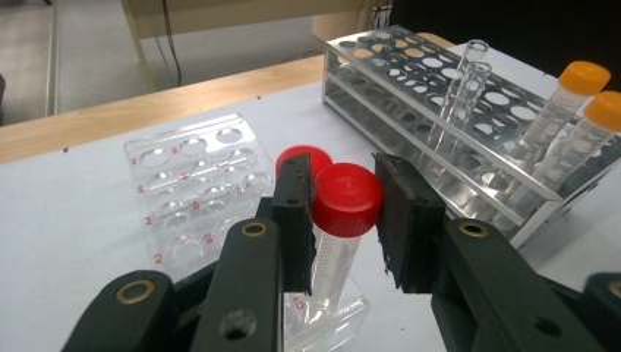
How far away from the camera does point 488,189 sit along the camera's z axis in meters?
0.223

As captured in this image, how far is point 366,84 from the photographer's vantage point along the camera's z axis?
1.014ft

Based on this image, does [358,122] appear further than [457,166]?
Yes

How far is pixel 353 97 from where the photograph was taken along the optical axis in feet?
1.110

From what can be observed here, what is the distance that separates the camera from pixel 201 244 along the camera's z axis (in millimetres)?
155

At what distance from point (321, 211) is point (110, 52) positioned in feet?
7.954

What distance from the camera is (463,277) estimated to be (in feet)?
0.201

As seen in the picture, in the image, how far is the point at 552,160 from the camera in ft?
0.622

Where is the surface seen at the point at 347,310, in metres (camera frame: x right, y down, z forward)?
(0.016, 0.054, 0.126)

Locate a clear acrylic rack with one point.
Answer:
[191, 182]

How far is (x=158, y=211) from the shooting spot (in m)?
0.167

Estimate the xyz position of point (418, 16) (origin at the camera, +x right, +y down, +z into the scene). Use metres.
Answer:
(0.459, -0.665, 1.326)

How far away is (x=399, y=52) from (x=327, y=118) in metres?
0.098

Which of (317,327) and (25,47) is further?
(25,47)

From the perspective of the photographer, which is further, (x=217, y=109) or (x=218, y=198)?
(x=217, y=109)

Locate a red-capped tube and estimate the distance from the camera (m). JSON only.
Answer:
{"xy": [347, 200], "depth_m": 0.090}

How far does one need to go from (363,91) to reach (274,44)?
78.63 inches

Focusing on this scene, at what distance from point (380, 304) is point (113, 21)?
115.18 inches

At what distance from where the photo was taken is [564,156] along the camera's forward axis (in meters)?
0.182
